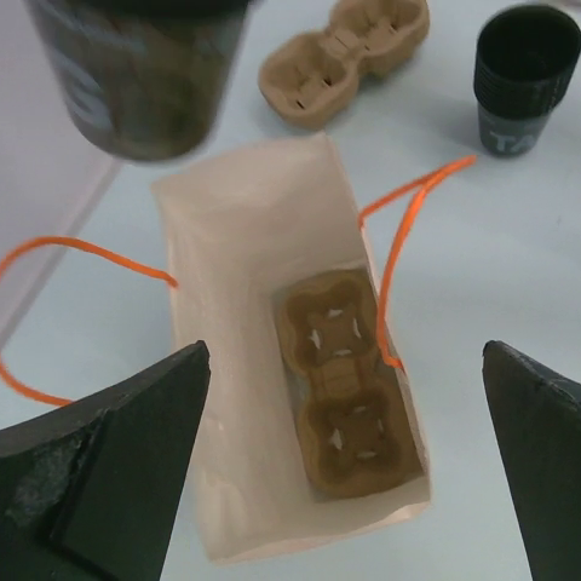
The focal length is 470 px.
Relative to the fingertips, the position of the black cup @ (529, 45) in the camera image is higher.
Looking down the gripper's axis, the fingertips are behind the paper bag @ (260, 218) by 20.1 centimeters.
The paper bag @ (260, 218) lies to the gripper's left.
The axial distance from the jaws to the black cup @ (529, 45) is 39.0 centimeters.
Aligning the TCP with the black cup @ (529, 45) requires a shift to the right.
